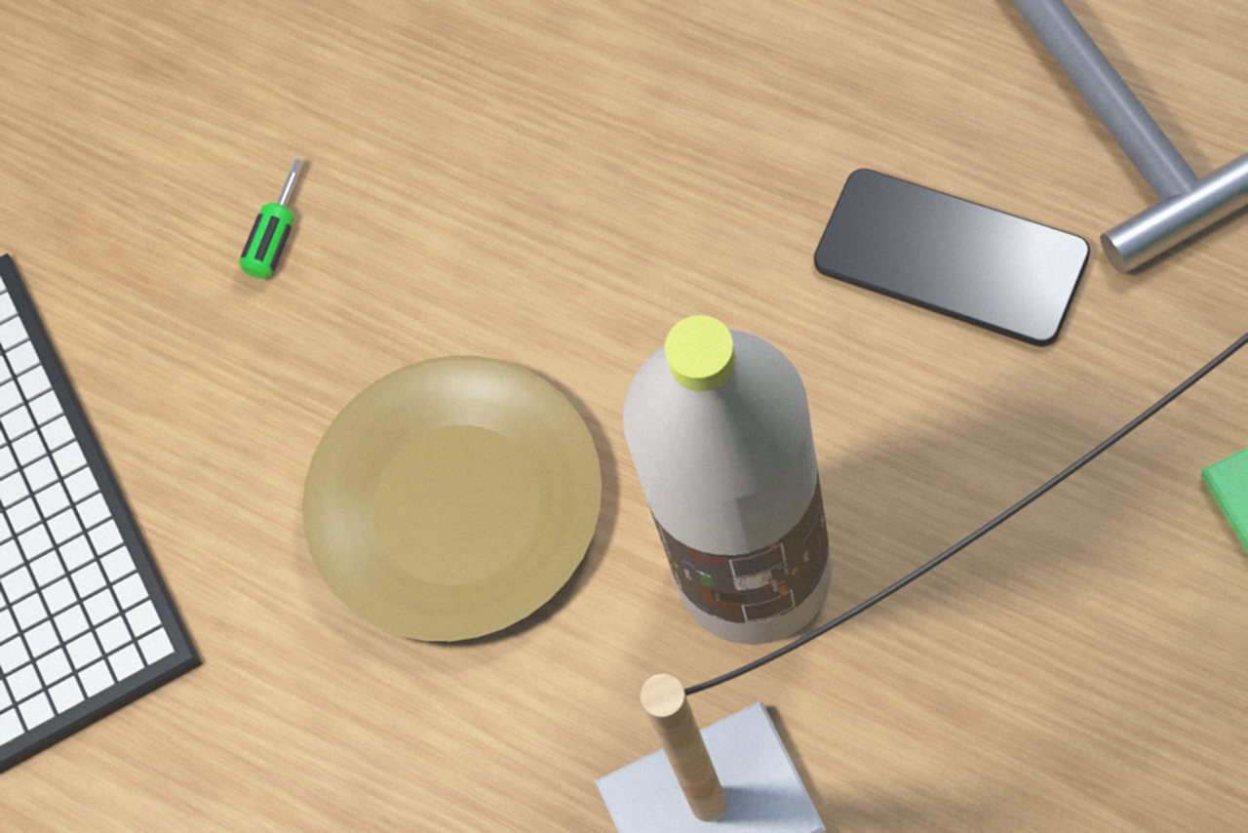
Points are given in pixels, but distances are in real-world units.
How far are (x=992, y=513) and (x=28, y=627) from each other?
0.554 meters

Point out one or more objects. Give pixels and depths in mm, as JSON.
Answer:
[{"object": "screwdriver", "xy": [270, 231], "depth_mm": 1411}, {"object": "phone", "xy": [953, 257], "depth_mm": 1361}]

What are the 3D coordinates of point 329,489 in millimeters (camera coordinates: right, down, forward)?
(-171, 42, 1350)

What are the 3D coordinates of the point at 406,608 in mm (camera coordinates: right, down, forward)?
(-123, 108, 1318)

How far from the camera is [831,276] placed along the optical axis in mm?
1372

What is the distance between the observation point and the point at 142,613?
52.49 inches

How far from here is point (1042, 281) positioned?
4.423ft

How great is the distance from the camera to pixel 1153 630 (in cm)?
127.0

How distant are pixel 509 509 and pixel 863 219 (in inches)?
10.65

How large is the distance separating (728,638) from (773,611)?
0.181 ft

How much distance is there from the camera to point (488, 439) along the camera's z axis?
136.0 cm

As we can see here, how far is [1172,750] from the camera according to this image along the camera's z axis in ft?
4.083

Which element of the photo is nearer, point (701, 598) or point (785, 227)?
point (701, 598)

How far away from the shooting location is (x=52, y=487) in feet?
4.498

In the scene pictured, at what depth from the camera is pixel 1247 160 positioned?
134.1cm

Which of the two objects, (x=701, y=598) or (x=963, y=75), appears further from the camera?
(x=963, y=75)

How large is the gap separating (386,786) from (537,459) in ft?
0.675
